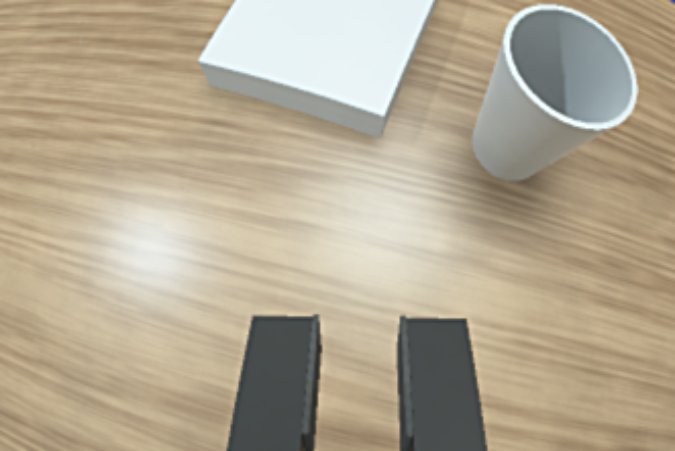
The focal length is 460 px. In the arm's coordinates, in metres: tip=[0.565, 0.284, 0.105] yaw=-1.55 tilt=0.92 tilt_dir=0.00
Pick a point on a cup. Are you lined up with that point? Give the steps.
Cup: pixel (561, 80)
Going straight down, the gripper lands at: (351, 336)
Gap right in the picture: about 0.132 m
Gap up in the picture: about 0.161 m
Picture right, in the arm's axes = (cos(yaw), sin(yaw)) = (cos(-1.55), sin(-1.55)) = (0.021, -1.000)
Picture up, in the arm's axes = (-sin(yaw), cos(yaw)) = (1.000, 0.021)
Move = gap right * picture right + gap up * picture up = 0.132 * (0.021, -1.000) + 0.161 * (1.000, 0.021) = (0.164, -0.129) m
Target = tip + move = (0.565, 0.284) + (0.164, -0.129) = (0.729, 0.155) m
Distance to move = sqrt(0.164^2 + (-0.129)^2) = 0.209 m
Lined up (within 0.02 m)? 0.209 >= 0.02, so no
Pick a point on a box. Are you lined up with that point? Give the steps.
Box: pixel (327, 29)
Going straight down, the gripper lands at: (351, 336)
Gap right in the picture: about -0.021 m
Gap up in the picture: about 0.208 m
Picture right, in the arm's axes = (cos(yaw), sin(yaw)) = (cos(-1.55), sin(-1.55)) = (0.021, -1.000)
Picture up, in the arm's axes = (-sin(yaw), cos(yaw)) = (1.000, 0.021)
Move = gap right * picture right + gap up * picture up = -0.021 * (0.021, -1.000) + 0.208 * (1.000, 0.021) = (0.208, 0.025) m
Target = tip + move = (0.565, 0.284) + (0.208, 0.025) = (0.773, 0.309) m
Distance to move = sqrt(0.208^2 + 0.025^2) = 0.209 m
Lined up (within 0.02 m)? 0.209 >= 0.02, so no
